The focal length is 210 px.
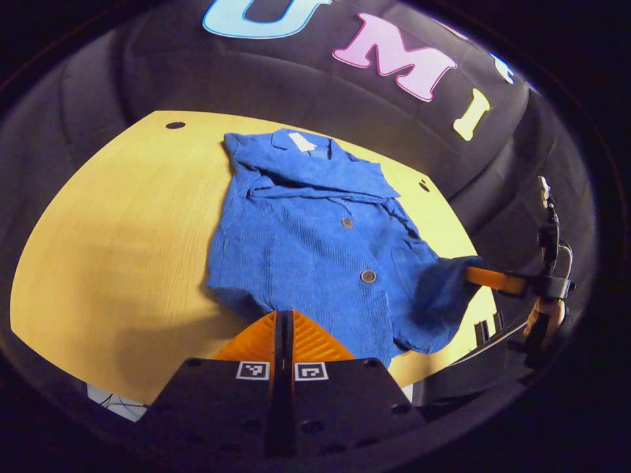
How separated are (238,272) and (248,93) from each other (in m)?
0.573

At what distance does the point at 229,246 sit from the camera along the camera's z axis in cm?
25.8

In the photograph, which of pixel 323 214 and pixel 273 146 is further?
pixel 273 146

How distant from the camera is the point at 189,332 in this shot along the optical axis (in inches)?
6.89

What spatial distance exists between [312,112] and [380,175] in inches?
12.09

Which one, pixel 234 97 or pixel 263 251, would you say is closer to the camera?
pixel 263 251

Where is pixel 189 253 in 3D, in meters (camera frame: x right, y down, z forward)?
(-0.160, 0.025, 0.233)

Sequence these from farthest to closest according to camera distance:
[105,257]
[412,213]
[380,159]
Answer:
[380,159] > [412,213] > [105,257]

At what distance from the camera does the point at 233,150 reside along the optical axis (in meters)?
0.377

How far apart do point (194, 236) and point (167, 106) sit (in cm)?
56.4

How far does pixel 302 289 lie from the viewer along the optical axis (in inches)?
10.20

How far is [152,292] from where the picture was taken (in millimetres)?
182

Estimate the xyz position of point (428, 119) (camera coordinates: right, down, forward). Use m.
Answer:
(0.422, -0.464, 0.552)

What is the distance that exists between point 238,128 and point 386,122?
1.566 ft

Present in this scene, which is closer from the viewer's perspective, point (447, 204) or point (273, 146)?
point (273, 146)

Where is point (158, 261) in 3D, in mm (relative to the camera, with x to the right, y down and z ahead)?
(-196, 35, 208)

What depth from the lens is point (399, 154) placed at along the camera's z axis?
725 millimetres

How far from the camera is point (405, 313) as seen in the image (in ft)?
0.972

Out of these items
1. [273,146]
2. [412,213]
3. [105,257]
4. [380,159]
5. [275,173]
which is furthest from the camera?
[380,159]

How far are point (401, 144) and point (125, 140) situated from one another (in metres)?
0.878

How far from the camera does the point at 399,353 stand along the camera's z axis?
0.801 feet

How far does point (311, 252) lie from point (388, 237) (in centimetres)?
17.4

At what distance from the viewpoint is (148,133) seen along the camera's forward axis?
0.344m
